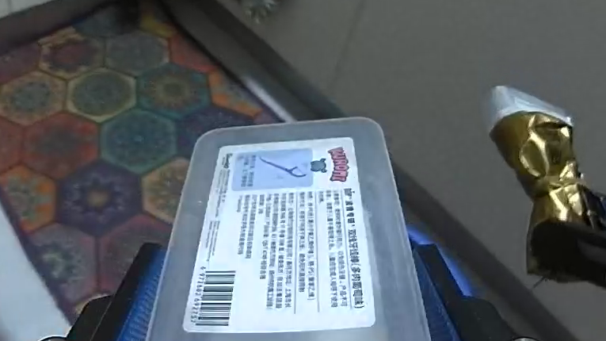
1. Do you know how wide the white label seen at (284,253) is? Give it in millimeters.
37 millimeters
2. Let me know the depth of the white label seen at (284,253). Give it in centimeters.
10.3 centimeters
